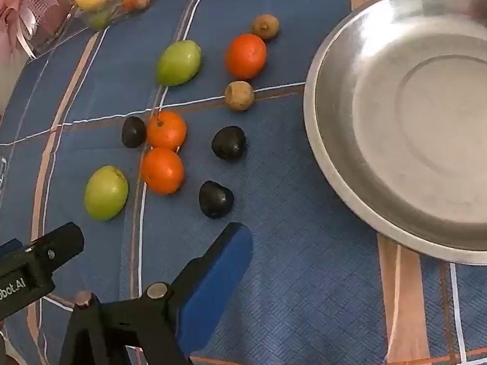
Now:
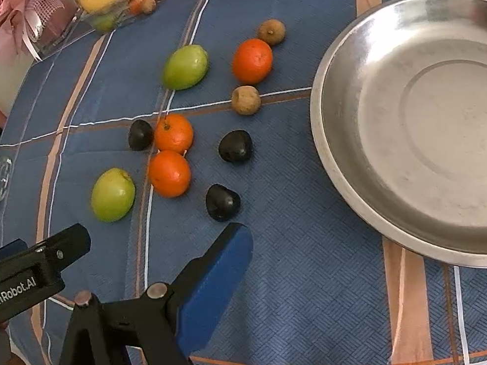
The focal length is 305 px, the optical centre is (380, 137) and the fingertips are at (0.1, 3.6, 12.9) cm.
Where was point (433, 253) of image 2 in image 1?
[430, 250]
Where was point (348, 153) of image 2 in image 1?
[343, 150]
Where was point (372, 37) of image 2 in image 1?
[366, 31]
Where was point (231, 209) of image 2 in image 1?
[224, 206]
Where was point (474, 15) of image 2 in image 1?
[470, 9]
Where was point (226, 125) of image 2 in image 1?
[219, 121]
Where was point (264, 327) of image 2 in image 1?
[258, 326]
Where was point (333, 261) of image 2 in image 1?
[327, 258]
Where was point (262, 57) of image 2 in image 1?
[255, 52]
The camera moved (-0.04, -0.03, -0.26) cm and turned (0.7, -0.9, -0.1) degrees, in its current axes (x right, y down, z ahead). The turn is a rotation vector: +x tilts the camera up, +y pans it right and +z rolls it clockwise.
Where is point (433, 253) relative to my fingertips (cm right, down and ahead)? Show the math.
Same point in image 1: (430, 250)
Lens distortion: small
Corrected for the turn = (430, 250) rotated by (-0.7, 0.9, 0.1) degrees = (435, 255)
Disparity in x = 435 - 433 = 2 px, too small to triangulate
Depth by eye ≈ 14.8 cm
Right of the camera ≈ 2.8 cm
Down from the camera ≈ 6.0 cm
From the fingertips = (right, down, depth) - fingertips = (2.8, 6.0, 14.8) - (0.1, 3.6, 12.9) = (2.7, 2.4, 1.9) cm
Would closing now pinch that exact spot? no
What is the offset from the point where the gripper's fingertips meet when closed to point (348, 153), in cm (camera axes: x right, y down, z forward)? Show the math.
Same point in image 1: (343, 150)
Lens distortion: small
Corrected for the turn = (343, 150) rotated by (-0.7, 0.9, 0.1) degrees = (348, 154)
Disparity in y = 154 - 153 = 1 px, too small to triangulate
Depth by eye ≈ 19.6 cm
Right of the camera = (x - centre x) * depth / focal length = (348 - 380) * 19.6 / 305 = -2.1 cm
Down from the camera = (y - centre y) * depth / focal length = (153 - 137) * 19.6 / 305 = 1.0 cm
From the fingertips = (right, down, depth) - fingertips = (-2.1, 1.0, 19.6) - (0.1, 3.6, 12.9) = (-2.2, -2.6, 6.7) cm
Would closing now pinch that exact spot? no
